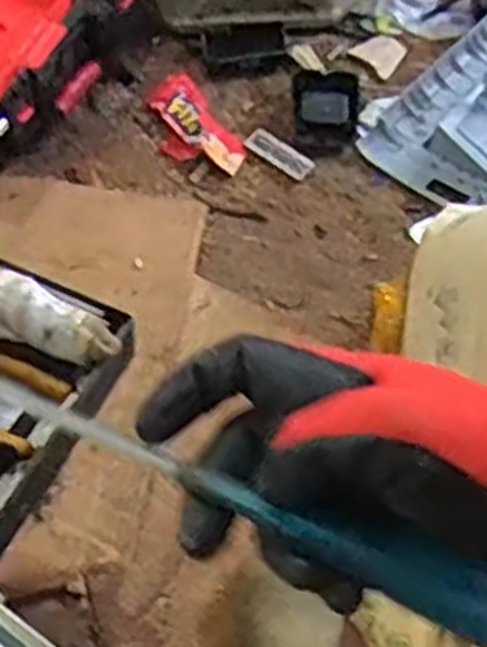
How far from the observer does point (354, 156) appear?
111.3cm

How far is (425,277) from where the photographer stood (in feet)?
1.560

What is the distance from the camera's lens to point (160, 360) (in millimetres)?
916

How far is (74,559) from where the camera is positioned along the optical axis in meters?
0.796

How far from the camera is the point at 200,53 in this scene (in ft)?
3.830

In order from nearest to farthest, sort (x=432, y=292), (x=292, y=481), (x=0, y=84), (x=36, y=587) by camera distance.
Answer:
(x=292, y=481) < (x=432, y=292) < (x=36, y=587) < (x=0, y=84)

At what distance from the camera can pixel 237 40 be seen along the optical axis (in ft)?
3.817

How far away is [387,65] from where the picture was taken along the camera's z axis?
119.5 centimetres

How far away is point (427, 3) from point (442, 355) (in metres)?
0.913

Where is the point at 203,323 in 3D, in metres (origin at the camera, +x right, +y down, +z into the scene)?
(-0.041, 0.001, 0.935)

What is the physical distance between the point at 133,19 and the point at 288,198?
1.036ft

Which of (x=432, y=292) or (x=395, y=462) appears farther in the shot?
(x=432, y=292)

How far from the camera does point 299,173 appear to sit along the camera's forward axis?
43.15 inches

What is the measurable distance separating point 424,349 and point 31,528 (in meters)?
0.467

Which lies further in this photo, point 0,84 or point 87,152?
point 87,152

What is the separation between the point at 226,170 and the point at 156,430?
0.775m

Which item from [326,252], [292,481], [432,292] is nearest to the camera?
[292,481]

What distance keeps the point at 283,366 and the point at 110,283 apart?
0.643 m

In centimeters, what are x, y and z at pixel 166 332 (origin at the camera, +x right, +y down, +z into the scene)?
(-7.9, 1.0, 92.9)

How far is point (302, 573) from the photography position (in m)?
0.334

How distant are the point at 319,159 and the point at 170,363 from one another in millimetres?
349

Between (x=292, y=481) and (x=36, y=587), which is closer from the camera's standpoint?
(x=292, y=481)

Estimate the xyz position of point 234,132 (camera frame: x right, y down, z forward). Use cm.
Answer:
(-1.2, -23.3, 113.9)
